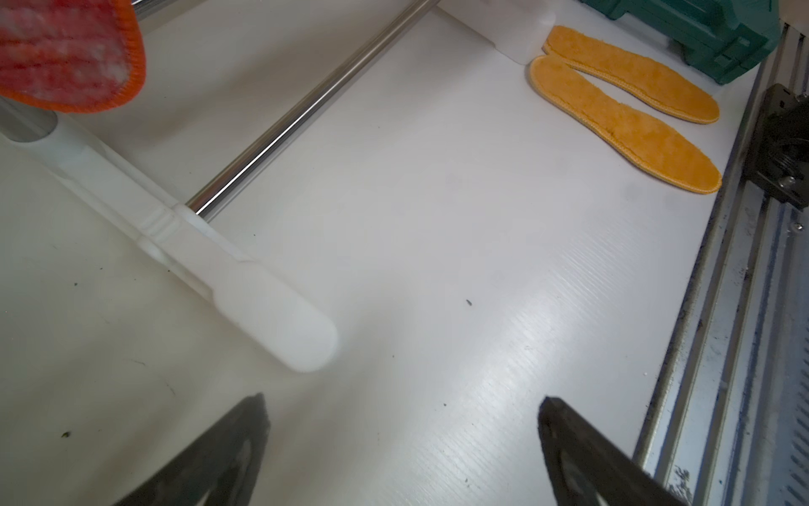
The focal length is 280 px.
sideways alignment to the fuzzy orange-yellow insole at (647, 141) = right: 266mm
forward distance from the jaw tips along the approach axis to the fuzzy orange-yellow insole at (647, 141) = 262mm
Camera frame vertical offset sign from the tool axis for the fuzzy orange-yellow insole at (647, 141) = up
